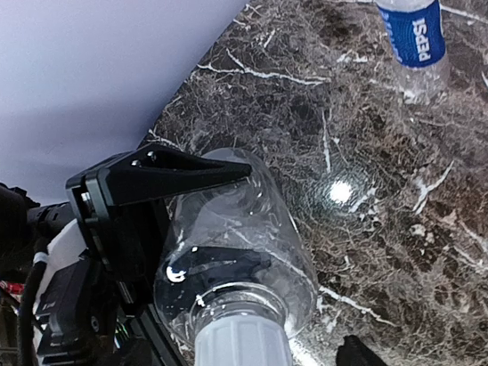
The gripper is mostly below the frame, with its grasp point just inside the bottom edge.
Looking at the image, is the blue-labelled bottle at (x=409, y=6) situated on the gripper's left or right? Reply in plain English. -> To reach the blue-labelled bottle at (x=409, y=6), the hand has to go right.
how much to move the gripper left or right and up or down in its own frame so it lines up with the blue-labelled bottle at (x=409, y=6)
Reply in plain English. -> The alignment correction needed for the blue-labelled bottle at (x=409, y=6) in the gripper's frame is 0.129 metres right and 0.144 metres up.
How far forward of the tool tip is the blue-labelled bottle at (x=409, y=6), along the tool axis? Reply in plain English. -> The blue-labelled bottle at (x=409, y=6) lies ahead of the gripper tips, along the gripper axis, by 0.168 metres.
